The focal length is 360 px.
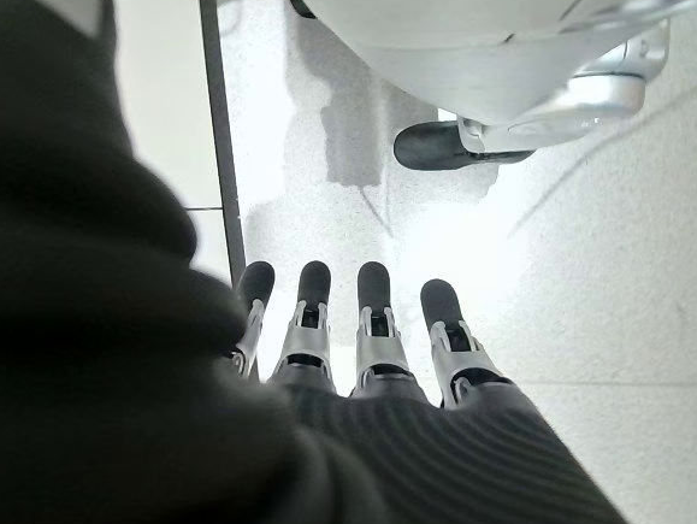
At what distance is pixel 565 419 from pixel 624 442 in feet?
0.274

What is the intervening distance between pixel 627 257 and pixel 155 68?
0.648 meters

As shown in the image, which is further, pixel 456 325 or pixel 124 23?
pixel 124 23

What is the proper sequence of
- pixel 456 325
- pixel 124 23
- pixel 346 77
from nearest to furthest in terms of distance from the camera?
pixel 456 325 → pixel 124 23 → pixel 346 77

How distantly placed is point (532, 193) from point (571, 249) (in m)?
0.095

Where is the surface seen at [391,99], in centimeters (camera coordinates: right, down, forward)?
(6.2, -23.8, 54.1)

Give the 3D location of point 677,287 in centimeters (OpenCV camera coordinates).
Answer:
(43.3, 3.4, 51.1)

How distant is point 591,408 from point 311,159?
0.572 metres

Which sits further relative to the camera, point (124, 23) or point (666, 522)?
point (666, 522)

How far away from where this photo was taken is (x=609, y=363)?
54.8 cm

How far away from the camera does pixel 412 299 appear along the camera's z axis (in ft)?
1.942

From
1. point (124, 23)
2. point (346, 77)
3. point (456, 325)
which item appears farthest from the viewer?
point (346, 77)

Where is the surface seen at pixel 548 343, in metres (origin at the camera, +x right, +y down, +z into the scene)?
(0.296, 0.123, 0.562)

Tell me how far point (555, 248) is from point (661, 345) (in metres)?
0.193

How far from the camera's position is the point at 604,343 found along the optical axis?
545mm

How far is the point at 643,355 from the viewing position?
535 mm

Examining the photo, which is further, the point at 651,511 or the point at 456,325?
the point at 651,511

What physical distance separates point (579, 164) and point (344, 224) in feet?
1.073

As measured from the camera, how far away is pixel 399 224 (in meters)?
0.573

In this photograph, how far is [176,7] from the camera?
43.8 cm

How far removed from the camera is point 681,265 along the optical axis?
50.5 centimetres

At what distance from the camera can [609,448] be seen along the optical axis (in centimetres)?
56.8

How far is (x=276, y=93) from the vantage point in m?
0.566
